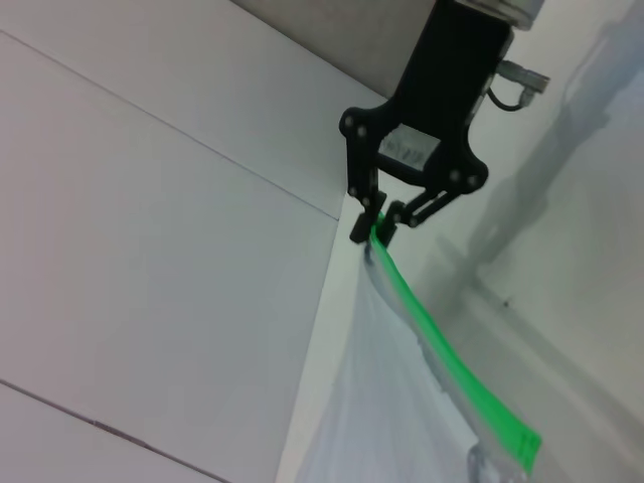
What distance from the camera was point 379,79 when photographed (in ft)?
3.478

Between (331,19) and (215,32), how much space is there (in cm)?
19.1

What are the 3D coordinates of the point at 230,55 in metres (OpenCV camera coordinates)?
(-0.126, -0.282, 0.921)

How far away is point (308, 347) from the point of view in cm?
64.1

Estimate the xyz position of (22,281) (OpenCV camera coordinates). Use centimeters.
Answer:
(-25.1, 3.2, 53.1)

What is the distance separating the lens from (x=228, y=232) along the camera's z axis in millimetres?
693

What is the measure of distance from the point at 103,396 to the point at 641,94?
437mm

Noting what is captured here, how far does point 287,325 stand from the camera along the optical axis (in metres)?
0.647

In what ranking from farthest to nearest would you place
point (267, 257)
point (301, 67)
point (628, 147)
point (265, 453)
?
point (301, 67) → point (267, 257) → point (265, 453) → point (628, 147)

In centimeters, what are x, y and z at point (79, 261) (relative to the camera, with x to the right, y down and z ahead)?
(-21.8, 1.6, 57.2)

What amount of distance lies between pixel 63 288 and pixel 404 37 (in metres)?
0.696

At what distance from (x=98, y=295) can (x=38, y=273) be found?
5.3 centimetres

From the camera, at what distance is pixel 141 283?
590mm

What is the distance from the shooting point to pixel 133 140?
71.1 cm

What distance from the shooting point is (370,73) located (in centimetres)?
105.5

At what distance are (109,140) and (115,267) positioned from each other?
7.01 inches

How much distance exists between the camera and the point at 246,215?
726mm

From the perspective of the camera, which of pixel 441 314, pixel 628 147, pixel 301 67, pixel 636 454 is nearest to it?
pixel 636 454

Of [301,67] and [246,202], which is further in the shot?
[301,67]

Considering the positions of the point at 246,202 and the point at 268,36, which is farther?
the point at 268,36

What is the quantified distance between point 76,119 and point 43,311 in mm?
257

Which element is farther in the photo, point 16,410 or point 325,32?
point 325,32

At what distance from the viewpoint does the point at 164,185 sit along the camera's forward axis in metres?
0.690
